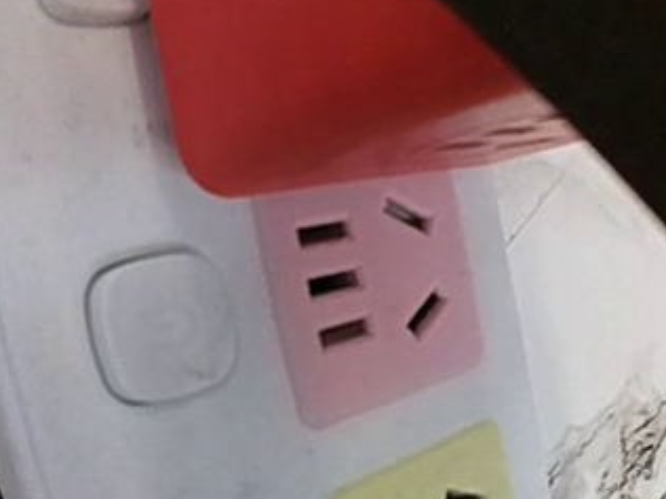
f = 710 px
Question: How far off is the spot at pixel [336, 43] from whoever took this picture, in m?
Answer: 0.053 m

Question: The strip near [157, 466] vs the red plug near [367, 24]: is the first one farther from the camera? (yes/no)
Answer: yes

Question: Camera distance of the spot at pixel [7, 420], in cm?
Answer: 7.1 cm

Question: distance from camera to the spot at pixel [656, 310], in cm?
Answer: 19.2 cm

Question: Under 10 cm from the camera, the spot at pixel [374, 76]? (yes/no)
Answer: yes

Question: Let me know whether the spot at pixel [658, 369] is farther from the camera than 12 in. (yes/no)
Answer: no

